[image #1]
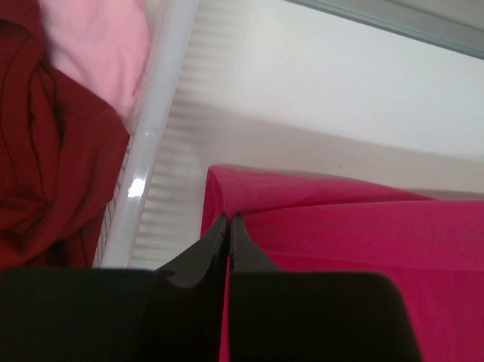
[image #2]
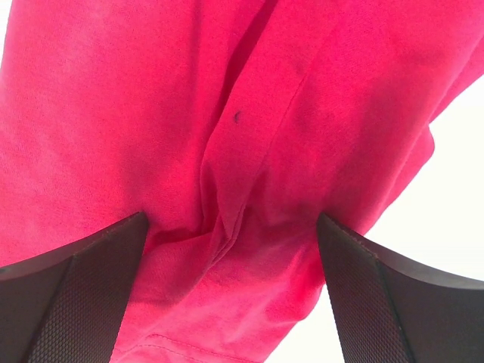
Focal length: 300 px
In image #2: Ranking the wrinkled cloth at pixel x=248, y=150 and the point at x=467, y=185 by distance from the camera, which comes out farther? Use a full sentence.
Between the wrinkled cloth at pixel x=248, y=150 and the point at x=467, y=185, the one lying at greater depth is the point at x=467, y=185.
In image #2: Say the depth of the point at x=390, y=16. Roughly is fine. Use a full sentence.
The distance from the camera to the point at x=390, y=16 is 107mm.
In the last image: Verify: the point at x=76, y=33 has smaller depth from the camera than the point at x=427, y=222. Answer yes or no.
yes
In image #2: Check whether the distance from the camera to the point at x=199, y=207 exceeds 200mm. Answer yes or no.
no
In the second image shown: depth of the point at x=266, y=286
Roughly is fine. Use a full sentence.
The point at x=266, y=286 appears at a camera distance of 146mm.
